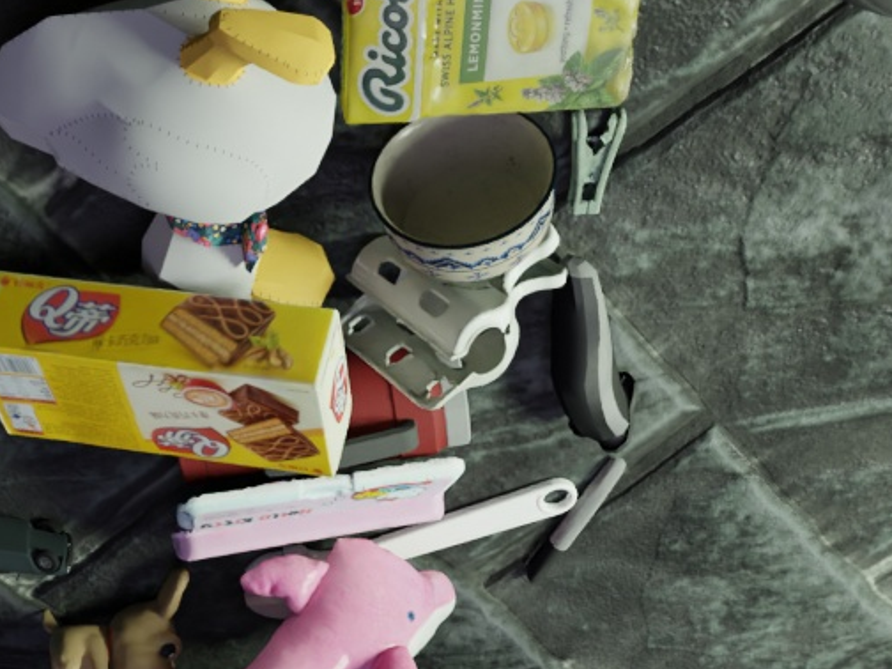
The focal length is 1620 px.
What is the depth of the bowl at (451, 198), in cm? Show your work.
Edges: (372, 198), (553, 198)
True size across the view: about 11.3 cm
Size in the image = 553 - 372 = 181 px
Depth = focal length * true size / size in the image = 1620 * 11.3 / 181 = 101.1 cm
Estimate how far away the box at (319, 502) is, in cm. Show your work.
Edges: (176, 525), (459, 479)
True size across the view: about 20.5 cm
Size in the image = sqrt((459 - 176)^2 + (525 - 479)^2) = 287 px
Depth = focal length * true size / size in the image = 1620 * 20.5 / 287 = 115.7 cm
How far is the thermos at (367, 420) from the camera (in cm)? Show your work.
Edges: (178, 462), (470, 428)
True size across the view: about 20.2 cm
Size in the image = sqrt((470 - 178)^2 + (462 - 428)^2) = 294 px
Depth = focal length * true size / size in the image = 1620 * 20.2 / 294 = 111.3 cm
